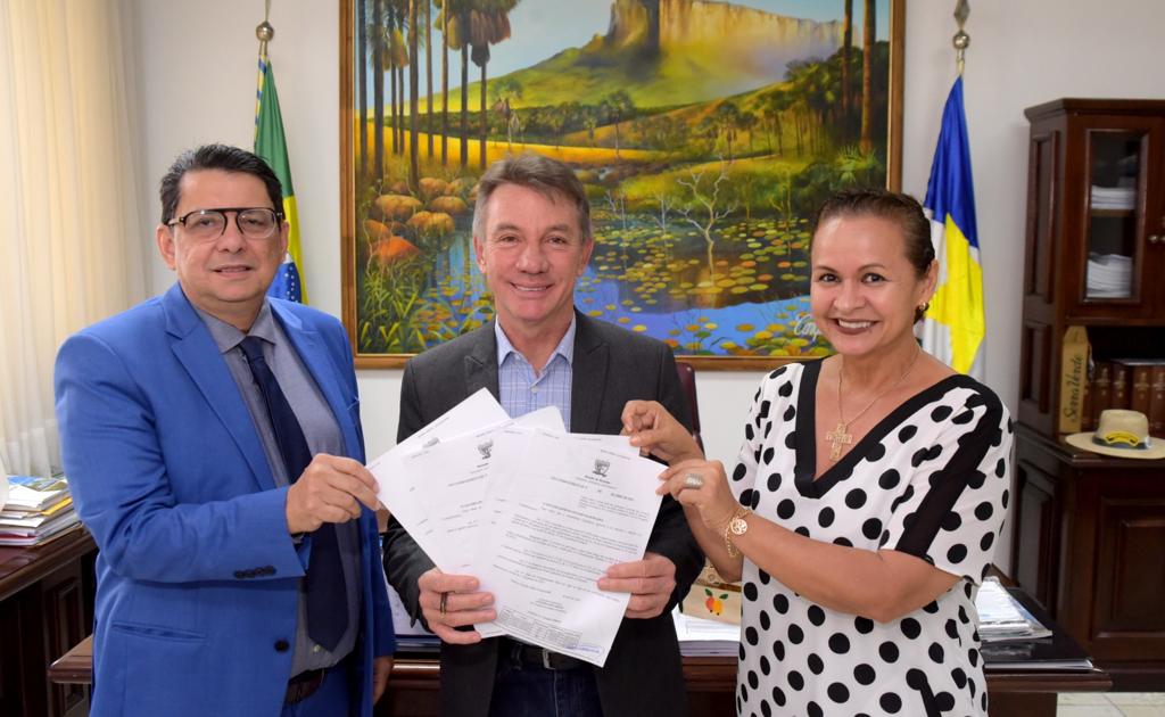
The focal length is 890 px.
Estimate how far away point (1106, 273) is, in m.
3.79
